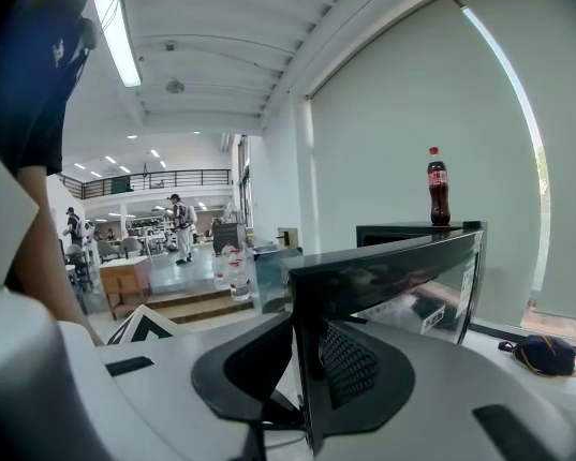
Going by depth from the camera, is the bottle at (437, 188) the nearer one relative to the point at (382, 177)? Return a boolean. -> true
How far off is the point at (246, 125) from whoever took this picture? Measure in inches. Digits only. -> 95.2
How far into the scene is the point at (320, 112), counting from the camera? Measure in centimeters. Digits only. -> 148.1
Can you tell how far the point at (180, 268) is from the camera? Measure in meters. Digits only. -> 3.187
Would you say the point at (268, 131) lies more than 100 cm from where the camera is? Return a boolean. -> true
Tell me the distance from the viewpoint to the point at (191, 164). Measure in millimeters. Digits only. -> 6126
